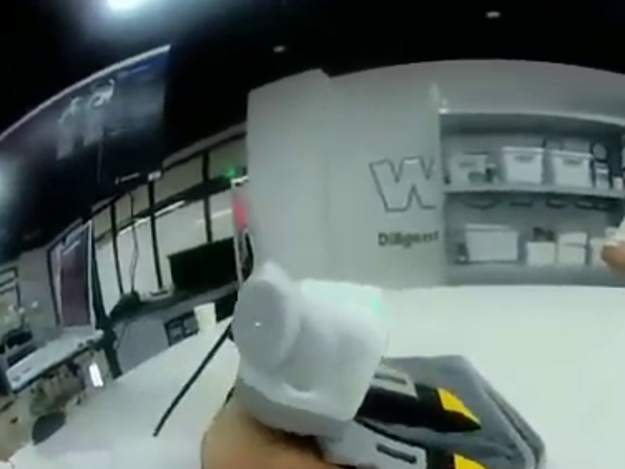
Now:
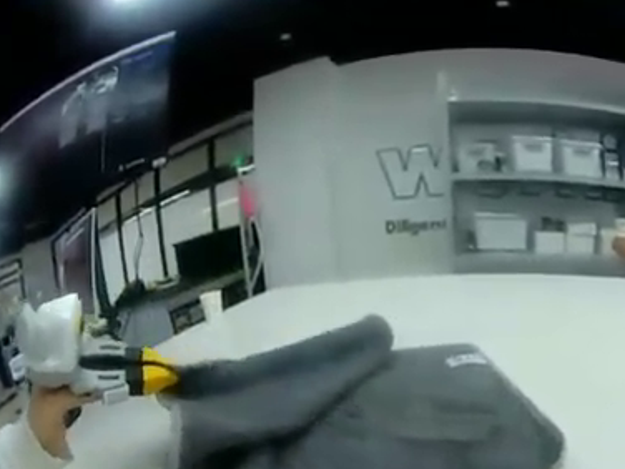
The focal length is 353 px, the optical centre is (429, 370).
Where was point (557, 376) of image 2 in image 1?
[544, 385]
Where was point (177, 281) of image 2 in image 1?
[171, 293]
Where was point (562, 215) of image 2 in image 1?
[553, 225]
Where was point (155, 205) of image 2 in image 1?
[150, 216]
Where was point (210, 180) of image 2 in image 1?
[204, 191]
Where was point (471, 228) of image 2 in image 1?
[462, 240]
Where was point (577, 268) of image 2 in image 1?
[568, 278]
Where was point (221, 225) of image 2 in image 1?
[215, 237]
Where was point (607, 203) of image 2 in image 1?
[598, 212]
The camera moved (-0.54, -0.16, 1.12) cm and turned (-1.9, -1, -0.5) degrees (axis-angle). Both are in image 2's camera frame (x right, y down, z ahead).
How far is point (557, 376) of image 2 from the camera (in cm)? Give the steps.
Same point in image 1: (544, 385)
Lens distortion: small
With the camera's turn undone = (544, 385) rotated by (1.9, 1, 0.5) degrees = (551, 374)
Disparity in x = 551 − 557 = -6 px, too small to triangulate
Estimated depth ≈ 44.0 cm
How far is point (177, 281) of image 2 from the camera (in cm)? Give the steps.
Same point in image 1: (171, 293)
Lens distortion: too large to triangulate
Estimated depth ≈ 224.3 cm
